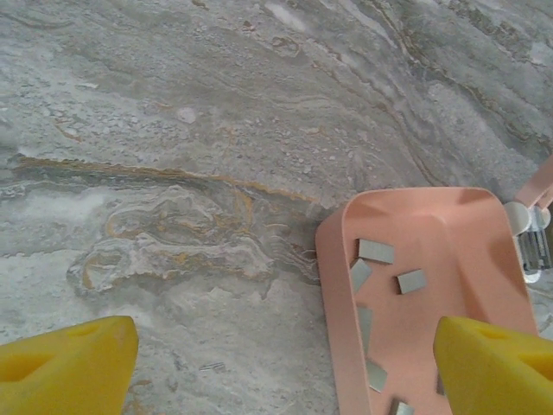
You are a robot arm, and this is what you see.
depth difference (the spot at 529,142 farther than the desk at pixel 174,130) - 13.2 cm
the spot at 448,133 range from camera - 28.7 cm
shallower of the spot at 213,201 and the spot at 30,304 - the spot at 30,304
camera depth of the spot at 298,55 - 24.5 cm
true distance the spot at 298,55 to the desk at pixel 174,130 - 11.0 cm
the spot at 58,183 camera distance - 16.8 cm
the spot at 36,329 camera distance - 15.2 cm
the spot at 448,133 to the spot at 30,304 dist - 30.9 cm
